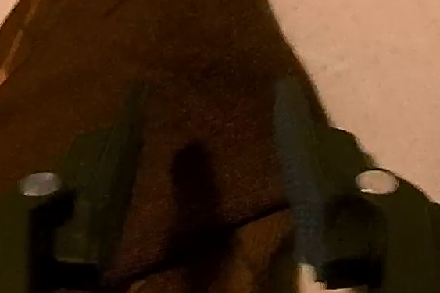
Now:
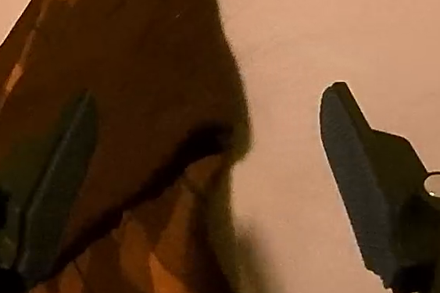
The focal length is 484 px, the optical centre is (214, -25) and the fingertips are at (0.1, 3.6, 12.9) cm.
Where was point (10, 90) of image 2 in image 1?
out of view
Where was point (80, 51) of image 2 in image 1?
[72, 56]
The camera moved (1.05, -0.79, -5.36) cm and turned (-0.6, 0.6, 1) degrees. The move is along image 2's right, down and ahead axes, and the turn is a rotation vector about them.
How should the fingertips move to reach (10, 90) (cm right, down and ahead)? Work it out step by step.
In image 1: out of view, so can't triangulate
Estimated depth ≈ 29.8 cm
Right of the camera ≈ -13.7 cm
Down from the camera ≈ 7.7 cm
From the fingertips = (right, down, depth) - fingertips = (-13.7, 7.7, 29.8) - (0.1, 3.6, 12.9) = (-13.8, 4.1, 16.9) cm
If I closed now, would that point be between the fingertips? no
